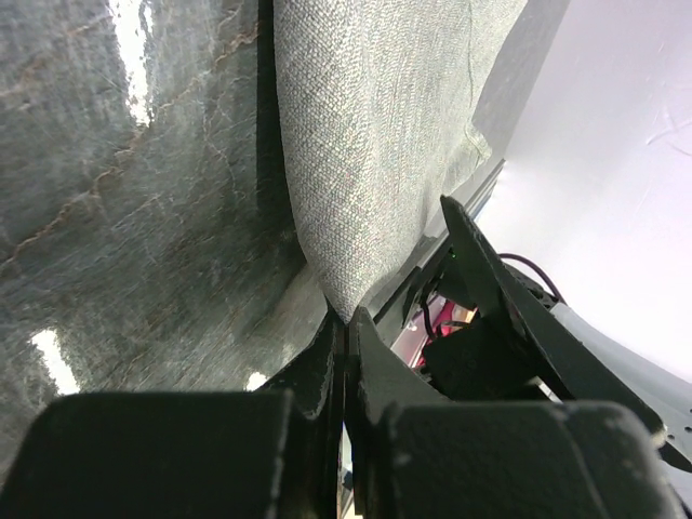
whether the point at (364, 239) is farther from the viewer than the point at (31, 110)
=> yes
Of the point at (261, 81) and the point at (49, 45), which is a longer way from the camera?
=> the point at (261, 81)
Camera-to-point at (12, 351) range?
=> Looks like 8.4 cm.
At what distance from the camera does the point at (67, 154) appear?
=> I'd say 7.5 cm.
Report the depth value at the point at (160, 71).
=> 8.4 cm from the camera.
